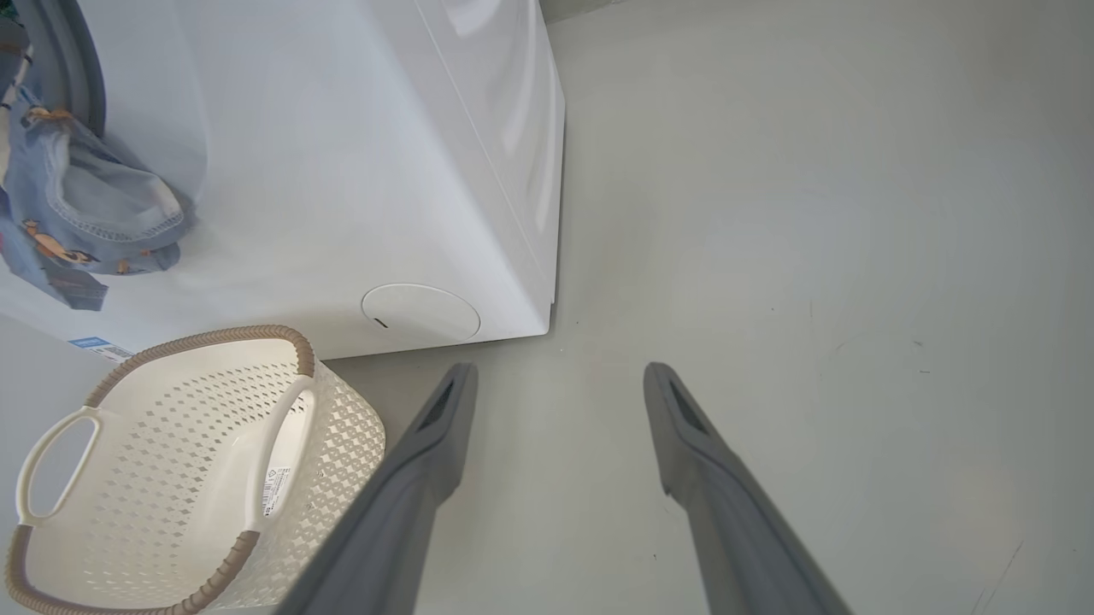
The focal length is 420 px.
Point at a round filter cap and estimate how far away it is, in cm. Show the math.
Location: (420, 312)
Edges: (363, 298), (478, 327)
Span in the image = sqrt((478 - 363)**2 + (327 - 298)**2) = 119 px
Actual span ~ 10.3 cm
Distance = focal length * actual span / span in the image = 420 * 10.3 / 119 = 36.4 cm
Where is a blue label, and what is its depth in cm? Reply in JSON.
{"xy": [97, 346], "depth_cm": 45.7}
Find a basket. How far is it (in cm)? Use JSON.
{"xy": [171, 461], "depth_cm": 42.4}
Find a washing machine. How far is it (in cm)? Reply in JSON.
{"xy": [342, 171], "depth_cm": 24.3}
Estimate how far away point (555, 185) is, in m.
0.494
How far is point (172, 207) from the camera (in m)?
0.272
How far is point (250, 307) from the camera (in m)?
0.380
